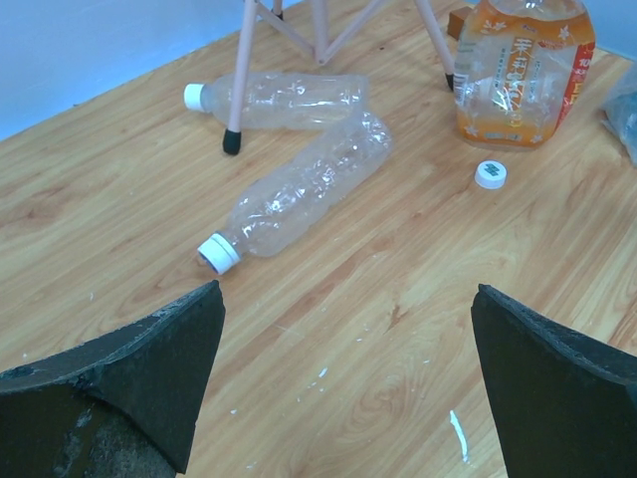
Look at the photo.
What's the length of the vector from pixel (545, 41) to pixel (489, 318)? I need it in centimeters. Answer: About 34.5cm, straight-line.
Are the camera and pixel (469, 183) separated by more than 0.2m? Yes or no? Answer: Yes
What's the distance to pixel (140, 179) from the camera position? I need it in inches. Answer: About 19.0in.
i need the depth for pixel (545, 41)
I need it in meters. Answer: 0.367m, roughly.
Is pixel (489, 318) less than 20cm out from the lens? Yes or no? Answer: Yes
